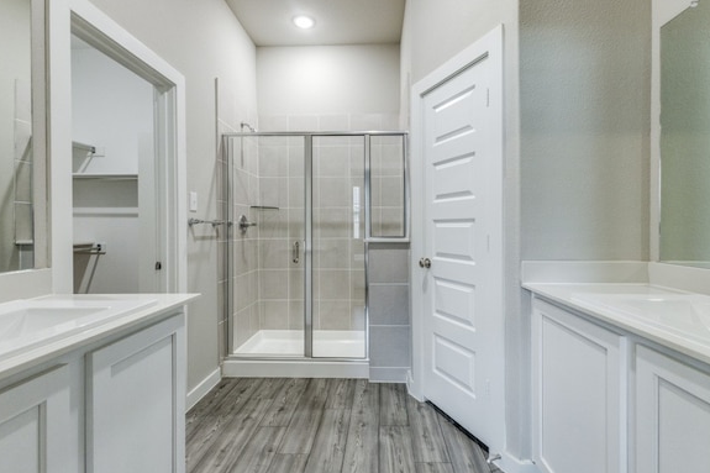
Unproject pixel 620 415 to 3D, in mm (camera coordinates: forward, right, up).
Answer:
(985, 747, -503)

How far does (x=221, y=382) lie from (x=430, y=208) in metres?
1.98

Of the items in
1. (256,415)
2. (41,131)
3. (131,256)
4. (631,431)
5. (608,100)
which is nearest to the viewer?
(631,431)

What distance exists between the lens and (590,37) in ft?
5.08

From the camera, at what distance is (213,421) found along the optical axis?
2115 mm

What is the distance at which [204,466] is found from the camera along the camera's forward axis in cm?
172

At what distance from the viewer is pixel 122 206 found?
111 inches

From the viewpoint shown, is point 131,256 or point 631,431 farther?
point 131,256

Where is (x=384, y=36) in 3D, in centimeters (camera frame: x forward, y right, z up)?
(338, 29, 191)

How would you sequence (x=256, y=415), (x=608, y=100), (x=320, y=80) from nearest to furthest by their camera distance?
(x=608, y=100)
(x=256, y=415)
(x=320, y=80)

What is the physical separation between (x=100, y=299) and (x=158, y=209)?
1.00m

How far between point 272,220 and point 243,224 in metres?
0.28

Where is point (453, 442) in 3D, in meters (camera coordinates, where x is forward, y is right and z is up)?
(1.87, 0.52, -1.09)

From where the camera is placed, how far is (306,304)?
9.84ft

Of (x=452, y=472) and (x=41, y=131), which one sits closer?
(x=41, y=131)

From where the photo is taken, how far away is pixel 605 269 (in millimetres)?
1567

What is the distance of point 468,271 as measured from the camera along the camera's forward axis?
6.15 feet

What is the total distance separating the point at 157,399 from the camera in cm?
111

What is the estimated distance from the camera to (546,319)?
56.4 inches

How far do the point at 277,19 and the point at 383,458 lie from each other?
11.0 feet

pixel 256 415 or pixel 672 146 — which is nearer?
pixel 672 146

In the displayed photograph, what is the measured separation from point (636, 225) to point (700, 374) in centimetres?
105

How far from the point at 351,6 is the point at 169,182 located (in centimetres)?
205
